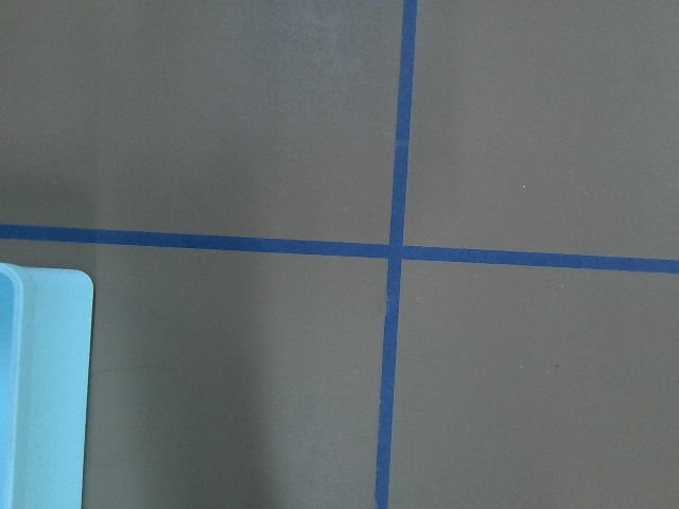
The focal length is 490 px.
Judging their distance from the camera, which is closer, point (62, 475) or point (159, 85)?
point (62, 475)

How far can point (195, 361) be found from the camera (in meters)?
0.359

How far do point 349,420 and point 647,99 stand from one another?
0.338 meters

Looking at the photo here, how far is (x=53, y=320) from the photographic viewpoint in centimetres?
28.9

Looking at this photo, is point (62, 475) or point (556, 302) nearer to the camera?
point (62, 475)

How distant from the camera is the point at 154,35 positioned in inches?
14.03

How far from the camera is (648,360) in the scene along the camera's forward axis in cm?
38.0

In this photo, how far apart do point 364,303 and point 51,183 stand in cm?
24.3

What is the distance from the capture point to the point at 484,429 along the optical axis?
372mm

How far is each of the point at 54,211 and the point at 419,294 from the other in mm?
273

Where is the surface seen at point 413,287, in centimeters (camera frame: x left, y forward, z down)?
(-5.5, 36.9, 2.7)

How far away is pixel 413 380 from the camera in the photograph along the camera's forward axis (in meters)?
0.369

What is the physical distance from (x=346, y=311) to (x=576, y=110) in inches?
9.21

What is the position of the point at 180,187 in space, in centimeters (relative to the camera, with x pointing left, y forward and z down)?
(11.6, 35.8, -4.8)

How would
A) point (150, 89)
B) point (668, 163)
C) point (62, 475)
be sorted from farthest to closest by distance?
point (668, 163) → point (150, 89) → point (62, 475)

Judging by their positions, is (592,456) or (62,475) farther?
(592,456)

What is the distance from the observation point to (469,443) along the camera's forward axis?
0.372 meters

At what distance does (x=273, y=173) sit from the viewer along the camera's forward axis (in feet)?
1.187

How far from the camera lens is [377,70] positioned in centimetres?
36.6

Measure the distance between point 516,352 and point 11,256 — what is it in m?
0.378

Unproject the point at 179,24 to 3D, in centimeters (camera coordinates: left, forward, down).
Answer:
(11.7, 35.7, -16.7)

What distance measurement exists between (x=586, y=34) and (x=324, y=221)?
0.248m

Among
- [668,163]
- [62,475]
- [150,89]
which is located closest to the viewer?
[62,475]
